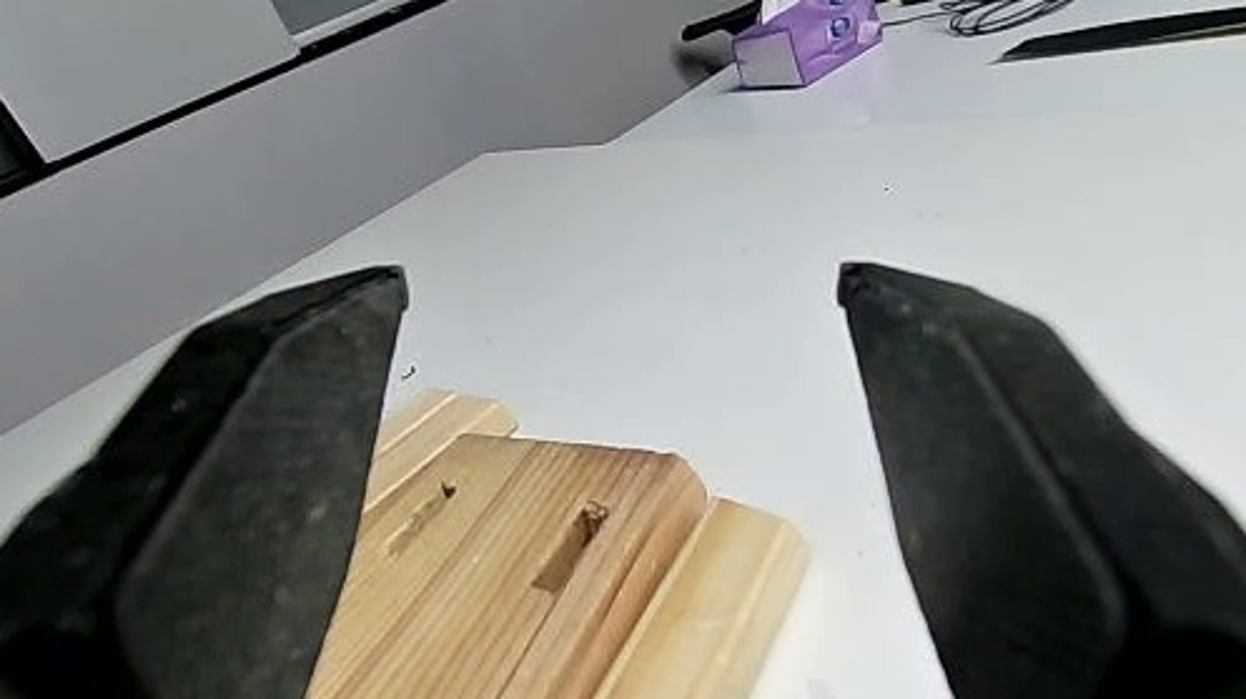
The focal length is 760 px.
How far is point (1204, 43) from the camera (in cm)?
48.0
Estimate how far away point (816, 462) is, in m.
0.293
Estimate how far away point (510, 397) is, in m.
0.429
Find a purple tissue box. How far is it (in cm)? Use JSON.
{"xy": [793, 48], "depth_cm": 71.5}
